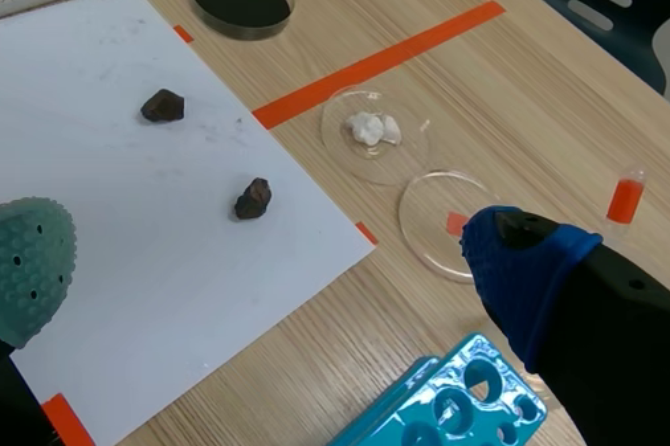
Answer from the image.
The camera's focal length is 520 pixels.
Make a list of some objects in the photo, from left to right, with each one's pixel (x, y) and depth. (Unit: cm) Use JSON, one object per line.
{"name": "dark brown rock", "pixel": [166, 105], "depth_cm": 35.4}
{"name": "dark brown rock", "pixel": [254, 200], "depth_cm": 32.7}
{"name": "white rock", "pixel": [367, 129], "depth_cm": 38.9}
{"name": "clear petri dish", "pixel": [383, 164], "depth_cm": 39.2}
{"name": "white rock", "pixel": [392, 133], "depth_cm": 39.7}
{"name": "clear petri dish", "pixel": [434, 207], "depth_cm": 38.4}
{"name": "clear plastic vial", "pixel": [624, 204], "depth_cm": 26.1}

